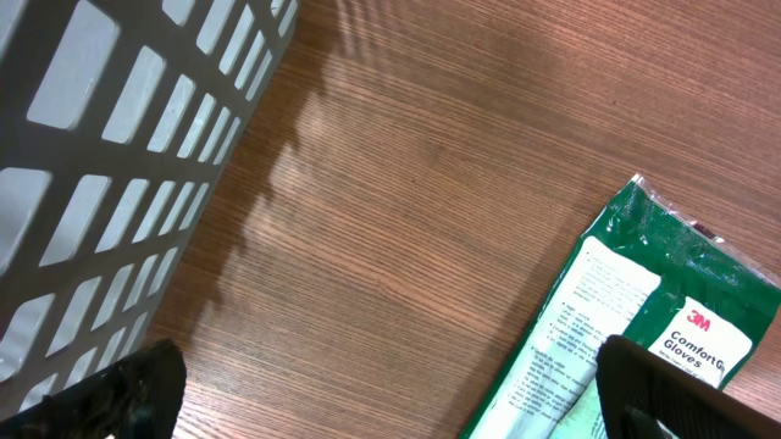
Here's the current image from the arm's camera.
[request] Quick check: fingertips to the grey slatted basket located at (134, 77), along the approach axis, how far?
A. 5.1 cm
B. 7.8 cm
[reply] A
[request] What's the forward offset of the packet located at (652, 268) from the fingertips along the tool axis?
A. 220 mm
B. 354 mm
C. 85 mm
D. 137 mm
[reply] D
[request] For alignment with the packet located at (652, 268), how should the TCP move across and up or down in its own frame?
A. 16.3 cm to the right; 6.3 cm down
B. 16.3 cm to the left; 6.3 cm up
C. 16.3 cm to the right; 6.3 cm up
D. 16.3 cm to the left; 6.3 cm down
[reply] A
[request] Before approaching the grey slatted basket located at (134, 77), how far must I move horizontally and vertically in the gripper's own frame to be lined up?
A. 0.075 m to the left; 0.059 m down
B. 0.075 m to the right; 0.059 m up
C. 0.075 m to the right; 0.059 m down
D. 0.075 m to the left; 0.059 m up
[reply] D
